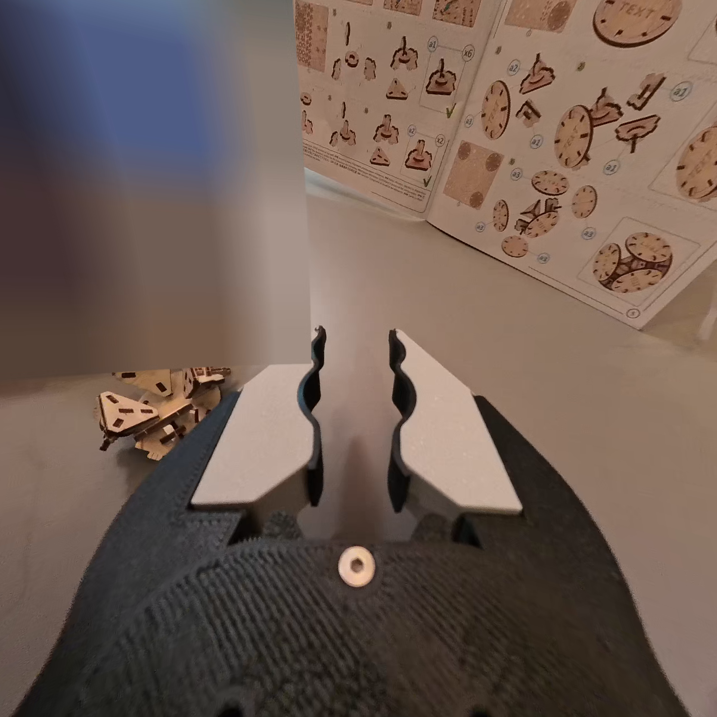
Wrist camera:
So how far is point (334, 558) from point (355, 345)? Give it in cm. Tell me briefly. Approximately 16.1 cm.
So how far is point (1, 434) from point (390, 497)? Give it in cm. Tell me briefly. Approximately 24.2 cm.
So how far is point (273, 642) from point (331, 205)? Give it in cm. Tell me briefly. Approximately 31.9 cm.
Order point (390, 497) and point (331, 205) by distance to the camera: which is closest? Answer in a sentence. Point (390, 497) is nearer the lens.
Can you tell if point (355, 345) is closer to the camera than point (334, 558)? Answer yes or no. no
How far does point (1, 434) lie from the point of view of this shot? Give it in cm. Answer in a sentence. It's 18.7 cm away.
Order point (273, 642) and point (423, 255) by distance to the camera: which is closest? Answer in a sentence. Point (273, 642) is closest.
